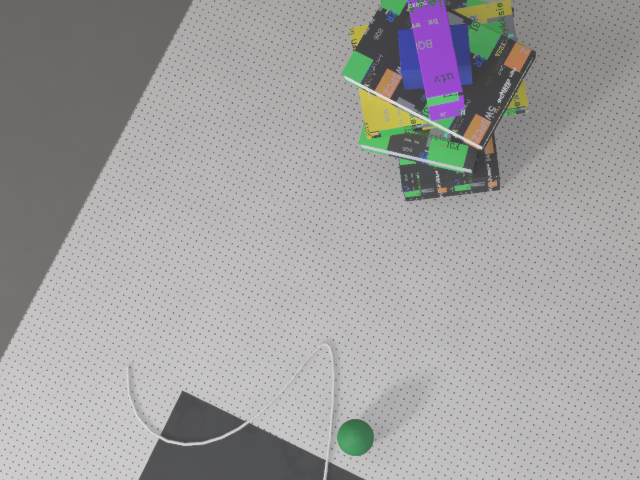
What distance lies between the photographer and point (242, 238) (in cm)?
186.3

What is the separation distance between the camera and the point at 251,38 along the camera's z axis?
75.10 inches

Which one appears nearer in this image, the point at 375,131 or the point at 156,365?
the point at 375,131

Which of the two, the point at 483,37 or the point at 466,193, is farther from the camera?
the point at 466,193

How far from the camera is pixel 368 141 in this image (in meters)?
1.76

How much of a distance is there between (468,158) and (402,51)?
16.4 cm

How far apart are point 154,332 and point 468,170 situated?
427 mm

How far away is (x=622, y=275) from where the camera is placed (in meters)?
1.80

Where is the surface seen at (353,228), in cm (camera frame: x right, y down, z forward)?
(4.0, -1.4, 184.9)

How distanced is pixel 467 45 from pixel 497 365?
39.1cm

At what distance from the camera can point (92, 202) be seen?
1.89 metres

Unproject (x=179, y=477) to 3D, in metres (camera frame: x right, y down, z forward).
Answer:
(-0.166, 0.280, 1.820)

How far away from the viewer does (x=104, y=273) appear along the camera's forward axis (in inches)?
73.87

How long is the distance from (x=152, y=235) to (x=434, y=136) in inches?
14.76

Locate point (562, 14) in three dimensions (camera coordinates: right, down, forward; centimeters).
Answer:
(29.3, -27.3, 186.6)

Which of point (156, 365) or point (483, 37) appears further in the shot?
point (156, 365)

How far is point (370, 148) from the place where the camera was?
1.77 metres

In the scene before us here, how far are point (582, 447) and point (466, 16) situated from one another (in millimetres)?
510

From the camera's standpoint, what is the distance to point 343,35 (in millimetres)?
1894

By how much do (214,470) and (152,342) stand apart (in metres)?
0.17

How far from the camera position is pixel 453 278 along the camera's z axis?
1.82 m
